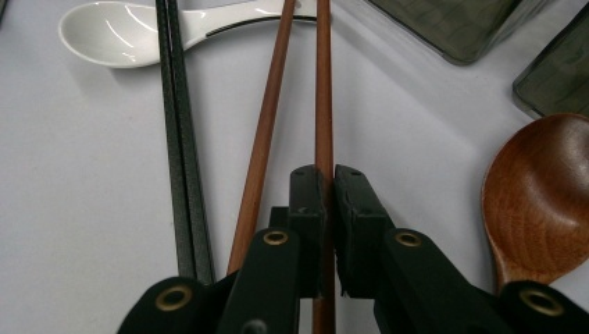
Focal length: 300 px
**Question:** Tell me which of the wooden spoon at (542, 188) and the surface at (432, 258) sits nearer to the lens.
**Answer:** That's the surface at (432, 258).

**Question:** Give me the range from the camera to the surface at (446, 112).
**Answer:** Looks like 141 mm.

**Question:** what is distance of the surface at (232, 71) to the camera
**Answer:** About 158 mm.

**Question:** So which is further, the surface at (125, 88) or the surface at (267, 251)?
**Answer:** The more distant is the surface at (125, 88).

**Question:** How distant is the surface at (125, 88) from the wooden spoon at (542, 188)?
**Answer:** Roughly 194 mm.

